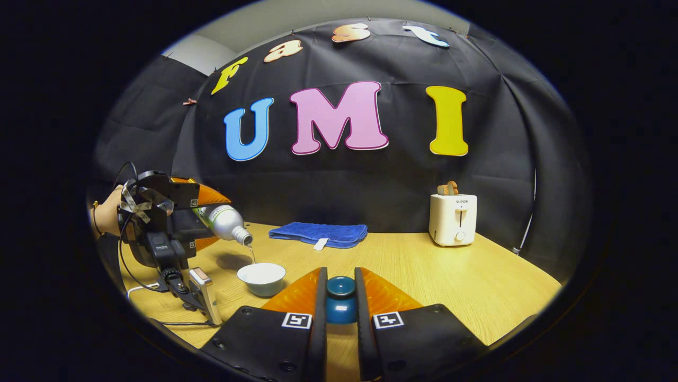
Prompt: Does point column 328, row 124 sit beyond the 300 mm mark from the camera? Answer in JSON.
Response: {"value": true}

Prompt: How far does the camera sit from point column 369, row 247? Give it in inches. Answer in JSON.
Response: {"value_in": 19.0}

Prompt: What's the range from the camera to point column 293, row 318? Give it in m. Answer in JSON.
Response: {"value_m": 0.059}

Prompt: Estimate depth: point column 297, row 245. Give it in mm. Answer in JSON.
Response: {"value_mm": 518}

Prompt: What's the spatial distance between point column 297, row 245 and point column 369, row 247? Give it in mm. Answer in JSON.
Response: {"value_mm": 230}

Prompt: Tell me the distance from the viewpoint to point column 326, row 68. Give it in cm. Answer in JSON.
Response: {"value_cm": 53.2}

